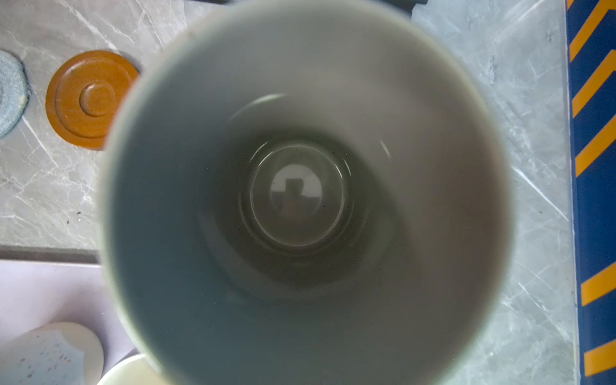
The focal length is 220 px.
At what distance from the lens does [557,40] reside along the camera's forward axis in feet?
0.917

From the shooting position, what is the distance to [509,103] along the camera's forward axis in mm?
270

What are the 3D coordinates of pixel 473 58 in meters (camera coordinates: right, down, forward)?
(0.220, -0.151, 0.274)

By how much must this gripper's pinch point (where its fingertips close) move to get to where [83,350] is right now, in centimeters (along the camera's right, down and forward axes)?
(-20.3, 9.4, 10.9)

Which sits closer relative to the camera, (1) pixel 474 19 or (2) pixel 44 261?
(2) pixel 44 261

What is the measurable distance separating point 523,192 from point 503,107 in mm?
100

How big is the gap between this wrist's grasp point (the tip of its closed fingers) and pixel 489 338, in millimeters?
282

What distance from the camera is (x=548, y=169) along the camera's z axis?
0.862ft

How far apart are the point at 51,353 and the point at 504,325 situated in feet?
1.462

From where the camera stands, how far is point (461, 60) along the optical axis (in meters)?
0.274

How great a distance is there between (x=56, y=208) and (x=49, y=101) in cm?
11.4

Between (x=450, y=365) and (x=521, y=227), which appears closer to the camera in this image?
(x=450, y=365)

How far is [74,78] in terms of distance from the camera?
0.250 m

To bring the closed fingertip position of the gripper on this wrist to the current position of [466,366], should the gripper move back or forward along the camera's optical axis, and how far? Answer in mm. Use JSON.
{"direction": "forward", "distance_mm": 145}

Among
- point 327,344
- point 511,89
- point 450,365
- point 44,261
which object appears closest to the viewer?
point 450,365

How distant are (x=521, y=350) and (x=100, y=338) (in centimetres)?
46.1

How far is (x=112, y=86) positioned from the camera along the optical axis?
0.826 ft

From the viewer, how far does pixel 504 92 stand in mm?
271

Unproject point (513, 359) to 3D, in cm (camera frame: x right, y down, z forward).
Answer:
(23.8, 18.1, 24.1)

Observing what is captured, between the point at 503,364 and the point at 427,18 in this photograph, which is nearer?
the point at 503,364

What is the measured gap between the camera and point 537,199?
259 millimetres

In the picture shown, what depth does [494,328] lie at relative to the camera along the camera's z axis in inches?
9.58

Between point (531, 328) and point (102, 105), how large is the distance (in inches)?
21.52

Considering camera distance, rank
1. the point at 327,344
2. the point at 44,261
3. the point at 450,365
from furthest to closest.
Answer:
the point at 44,261 > the point at 327,344 > the point at 450,365

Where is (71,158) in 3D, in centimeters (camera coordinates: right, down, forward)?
(-26.6, -3.0, 25.1)

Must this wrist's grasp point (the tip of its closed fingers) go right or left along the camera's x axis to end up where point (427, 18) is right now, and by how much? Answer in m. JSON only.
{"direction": "right", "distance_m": 0.165}

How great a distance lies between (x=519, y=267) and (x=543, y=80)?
0.727 feet
